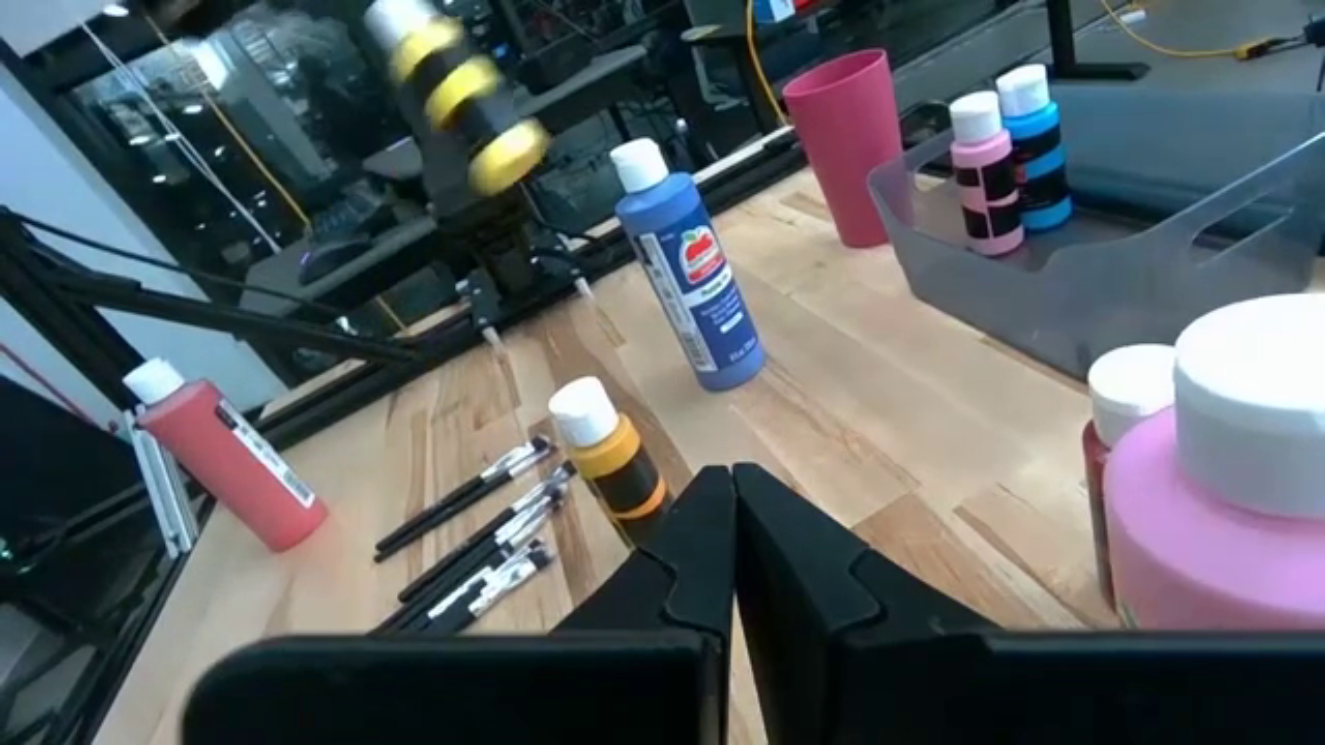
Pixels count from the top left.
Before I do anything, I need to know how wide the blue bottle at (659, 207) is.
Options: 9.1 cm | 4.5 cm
4.5 cm
